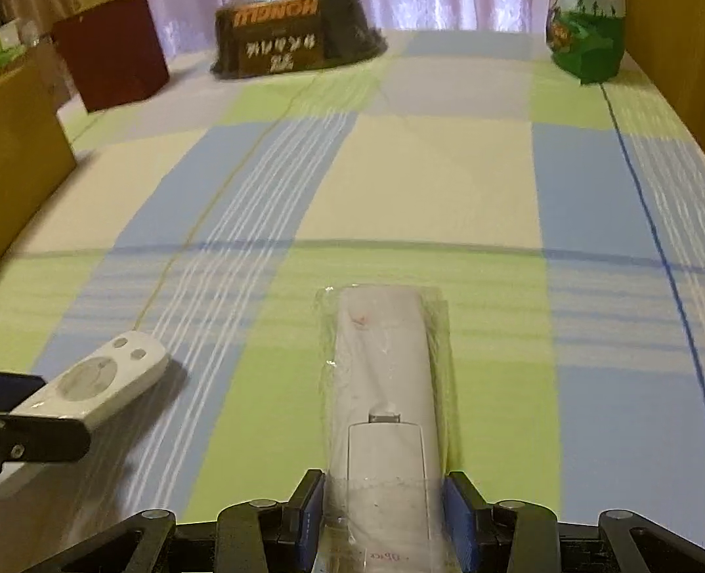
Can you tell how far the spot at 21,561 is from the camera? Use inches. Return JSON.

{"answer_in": 6.5}

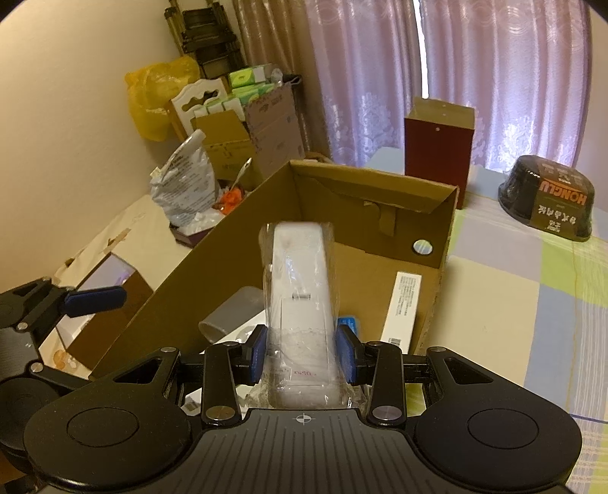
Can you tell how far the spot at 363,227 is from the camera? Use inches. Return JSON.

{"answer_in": 14.2}

